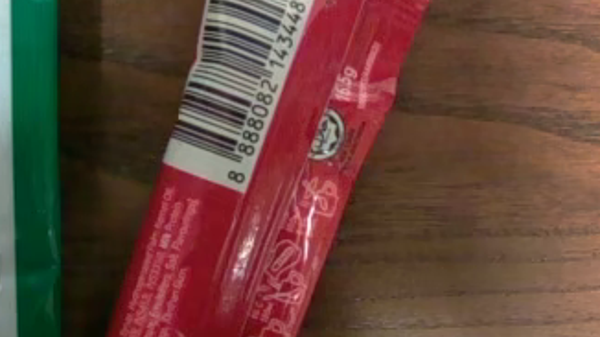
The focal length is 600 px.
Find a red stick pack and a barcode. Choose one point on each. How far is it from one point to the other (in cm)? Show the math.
Red stick pack: at (310, 23), depth ≈ 8.9 cm
Barcode: at (256, 2), depth ≈ 8.7 cm
Difference in the image plane ≈ 0.8 cm
Depth difference = 8.9 − 8.7 = 0.2 cm
Distance = √(difference in the image plane² + depth difference²) = √(0.8² + 0.2²) = 0.8 cm
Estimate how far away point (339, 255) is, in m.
0.103
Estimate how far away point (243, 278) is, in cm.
9.1
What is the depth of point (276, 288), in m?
0.094
